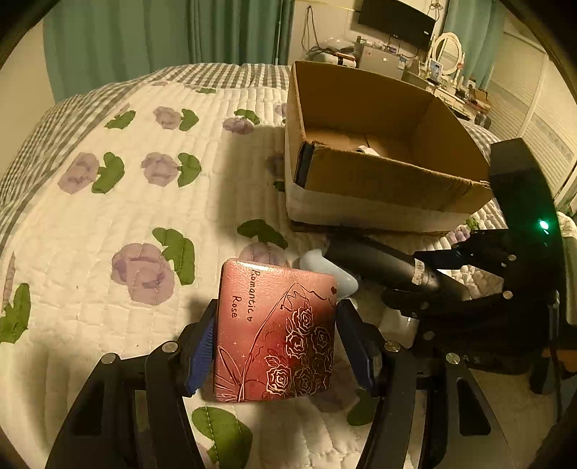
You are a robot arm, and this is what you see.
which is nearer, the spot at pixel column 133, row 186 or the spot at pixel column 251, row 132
Of the two, the spot at pixel column 133, row 186 and the spot at pixel column 251, row 132, the one nearest the camera is the spot at pixel column 133, row 186.

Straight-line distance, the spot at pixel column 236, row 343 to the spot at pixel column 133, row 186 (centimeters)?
The actual distance between the spot at pixel column 236, row 343 and the spot at pixel column 133, row 186 is close to 15.7 cm.

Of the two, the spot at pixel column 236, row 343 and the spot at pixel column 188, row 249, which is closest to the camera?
Looking at the spot at pixel column 236, row 343 and the spot at pixel column 188, row 249, what sits nearer the lens is the spot at pixel column 236, row 343.

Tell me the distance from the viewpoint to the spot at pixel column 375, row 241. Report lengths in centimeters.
From where the picture was taken, the spot at pixel column 375, row 241 is about 18.3 cm away.

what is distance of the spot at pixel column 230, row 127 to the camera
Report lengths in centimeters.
The photo places the spot at pixel column 230, row 127 at a depth of 27.0 cm.

